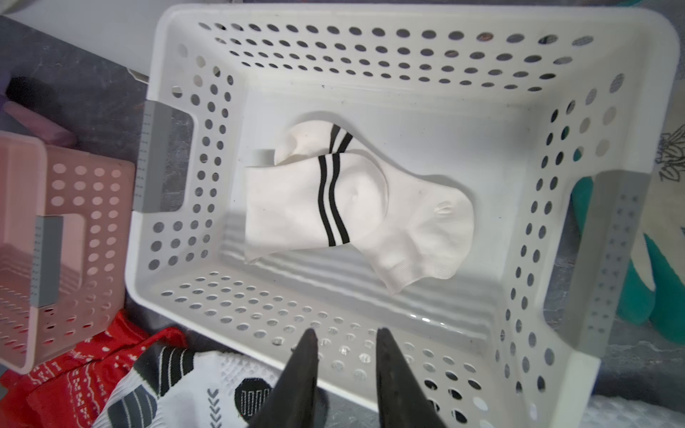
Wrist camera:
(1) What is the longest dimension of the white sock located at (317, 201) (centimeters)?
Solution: 13.1 cm
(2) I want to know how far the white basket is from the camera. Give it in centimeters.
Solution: 19.0 cm
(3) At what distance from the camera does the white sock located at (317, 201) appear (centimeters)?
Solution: 21.4 cm
